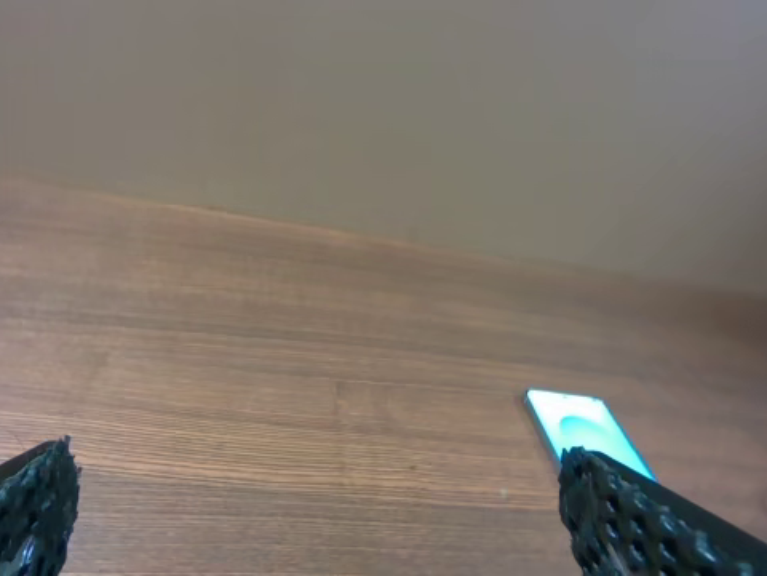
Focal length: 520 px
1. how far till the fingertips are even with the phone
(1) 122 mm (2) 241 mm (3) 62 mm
(2) 241 mm
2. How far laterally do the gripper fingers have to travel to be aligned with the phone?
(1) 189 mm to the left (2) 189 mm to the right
(2) 189 mm to the right
